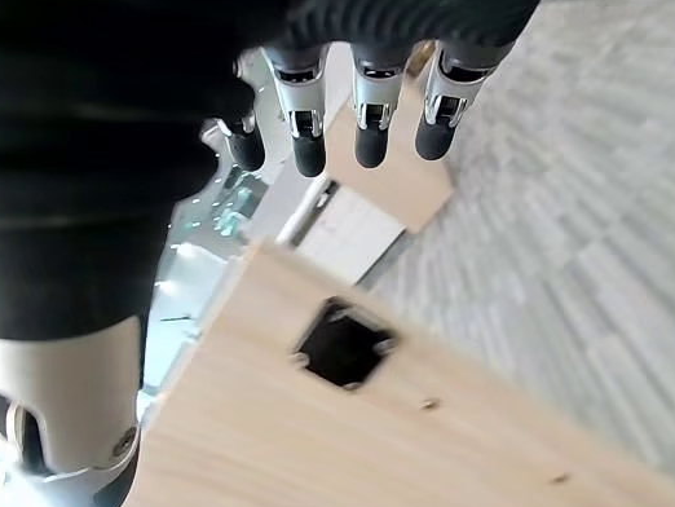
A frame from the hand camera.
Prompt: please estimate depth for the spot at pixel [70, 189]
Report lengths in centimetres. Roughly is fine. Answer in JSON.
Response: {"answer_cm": 5}

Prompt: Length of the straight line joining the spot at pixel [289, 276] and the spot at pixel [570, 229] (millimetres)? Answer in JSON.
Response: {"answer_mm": 1278}

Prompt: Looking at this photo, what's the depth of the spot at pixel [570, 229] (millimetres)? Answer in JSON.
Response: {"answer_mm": 1266}

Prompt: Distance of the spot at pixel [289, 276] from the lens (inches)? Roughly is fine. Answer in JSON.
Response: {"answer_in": 8}

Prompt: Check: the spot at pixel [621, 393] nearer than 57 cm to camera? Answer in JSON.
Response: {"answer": false}

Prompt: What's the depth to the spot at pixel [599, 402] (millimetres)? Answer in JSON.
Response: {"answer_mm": 931}

